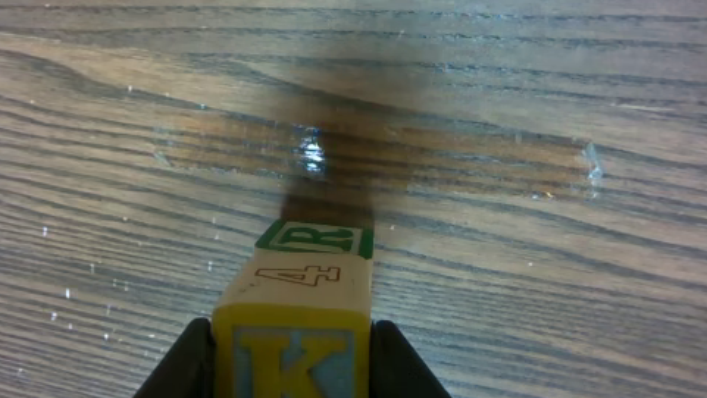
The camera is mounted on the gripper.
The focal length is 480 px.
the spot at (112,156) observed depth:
0.146m
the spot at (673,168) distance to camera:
0.137m
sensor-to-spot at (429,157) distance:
0.141m
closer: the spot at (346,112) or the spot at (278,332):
The spot at (278,332)
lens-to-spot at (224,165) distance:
0.145m
